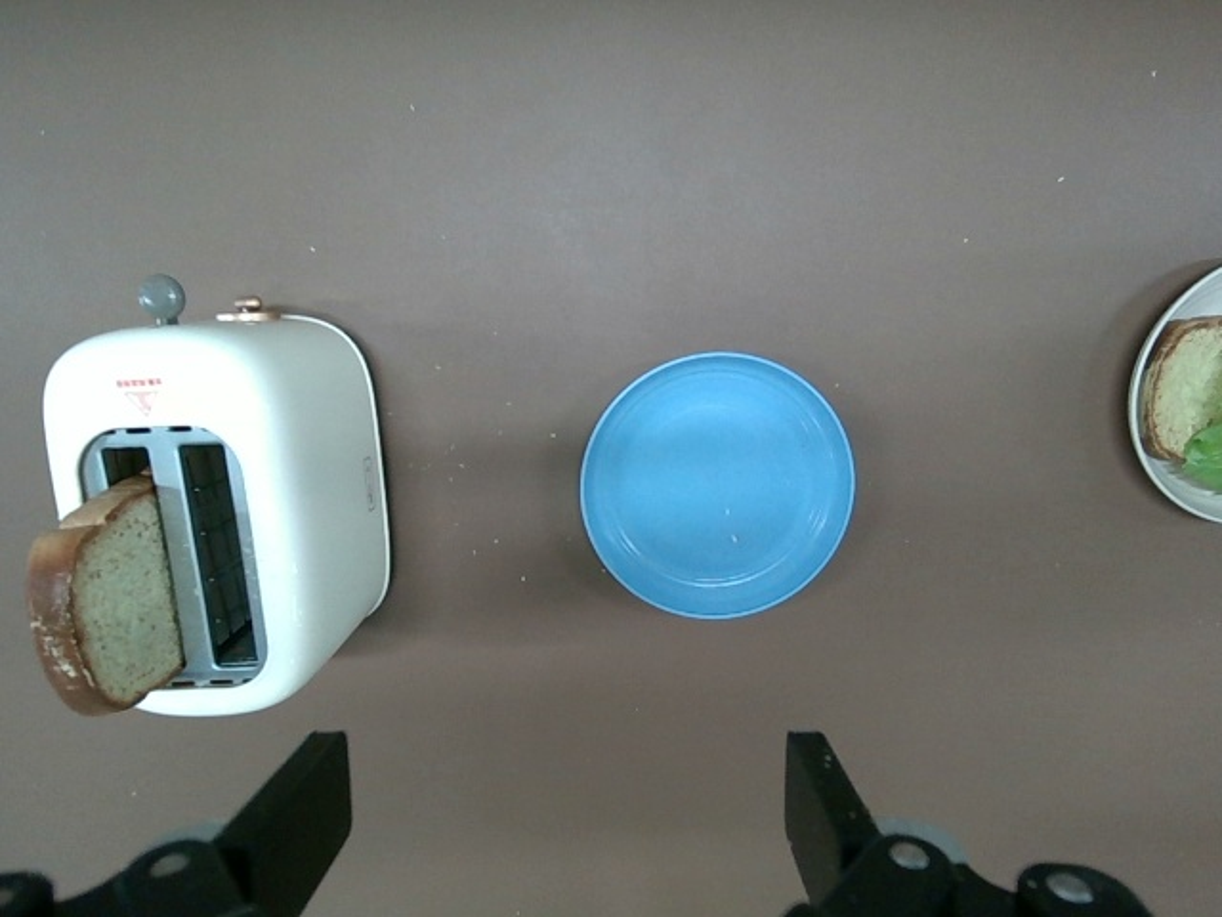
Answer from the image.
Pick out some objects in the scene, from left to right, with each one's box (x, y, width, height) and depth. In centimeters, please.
1. bread slice: [27, 474, 158, 240], 35.7 cm
2. white toaster: [44, 277, 347, 439], 39.1 cm
3. blue plate: [580, 353, 275, 266], 55.2 cm
4. bread slice: [1142, 317, 80, 145], 52.3 cm

